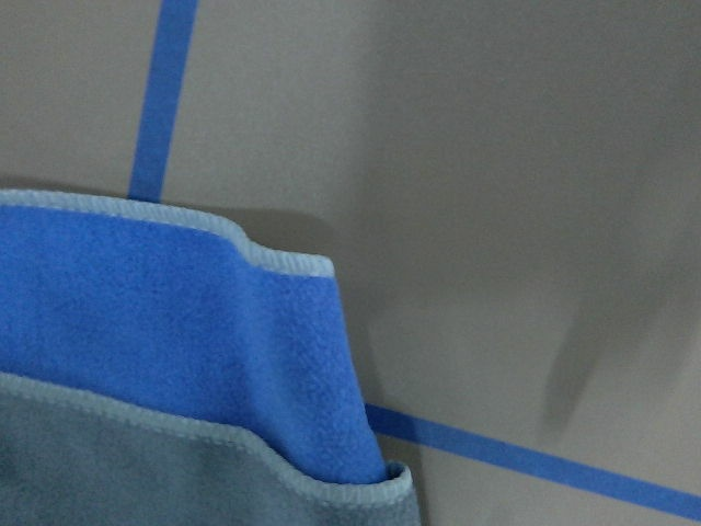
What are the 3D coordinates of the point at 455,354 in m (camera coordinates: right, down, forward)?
(0.035, 0.031, 0.170)

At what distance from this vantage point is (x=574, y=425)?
0.176m

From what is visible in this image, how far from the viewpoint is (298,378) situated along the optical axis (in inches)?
5.79

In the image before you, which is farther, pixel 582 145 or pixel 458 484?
pixel 458 484

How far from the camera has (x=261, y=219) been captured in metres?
0.160

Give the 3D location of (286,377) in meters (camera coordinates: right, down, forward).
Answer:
(-0.019, 0.034, 0.149)

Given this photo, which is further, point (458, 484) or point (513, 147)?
point (458, 484)

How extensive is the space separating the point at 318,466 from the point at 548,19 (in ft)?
0.477

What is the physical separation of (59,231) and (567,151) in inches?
6.23

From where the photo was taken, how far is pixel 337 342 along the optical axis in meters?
0.146

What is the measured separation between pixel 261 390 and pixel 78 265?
7.1 centimetres

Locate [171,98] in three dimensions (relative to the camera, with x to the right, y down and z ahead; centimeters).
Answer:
(-5.4, -4.9, 15.0)

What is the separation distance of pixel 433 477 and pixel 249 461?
0.218 feet

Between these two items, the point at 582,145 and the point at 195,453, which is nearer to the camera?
the point at 582,145

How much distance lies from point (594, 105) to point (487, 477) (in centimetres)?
13.0

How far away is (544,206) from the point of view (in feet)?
0.511

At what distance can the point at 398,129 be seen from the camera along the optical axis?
15.1 centimetres

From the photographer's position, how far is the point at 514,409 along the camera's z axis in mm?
175

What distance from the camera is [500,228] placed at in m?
0.158

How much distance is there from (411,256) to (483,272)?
0.93 inches

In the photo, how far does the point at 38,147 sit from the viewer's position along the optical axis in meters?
0.155
